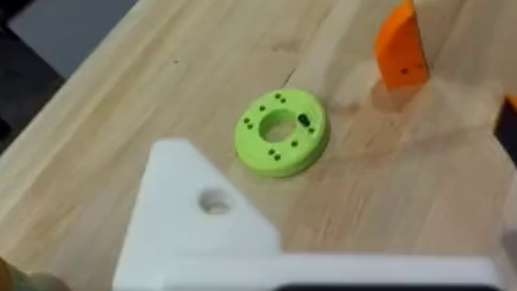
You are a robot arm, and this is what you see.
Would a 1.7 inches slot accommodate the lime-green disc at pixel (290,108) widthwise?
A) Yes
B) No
B) No

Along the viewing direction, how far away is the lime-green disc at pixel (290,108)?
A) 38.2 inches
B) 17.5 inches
B) 17.5 inches

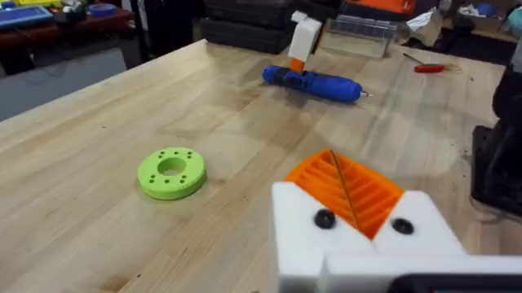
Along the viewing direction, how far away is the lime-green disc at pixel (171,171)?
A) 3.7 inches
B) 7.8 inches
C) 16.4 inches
C) 16.4 inches

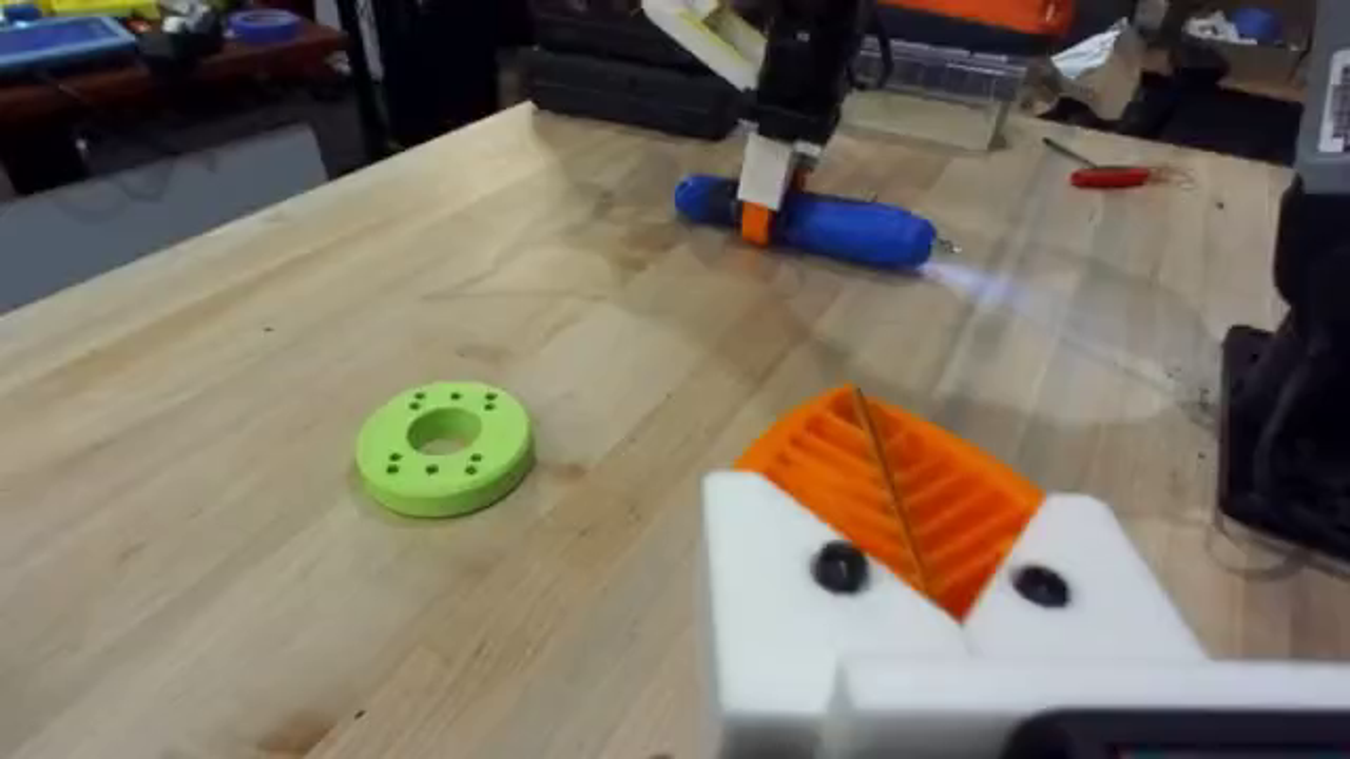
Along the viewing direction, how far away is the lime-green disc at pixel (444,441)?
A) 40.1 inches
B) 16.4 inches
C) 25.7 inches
B) 16.4 inches

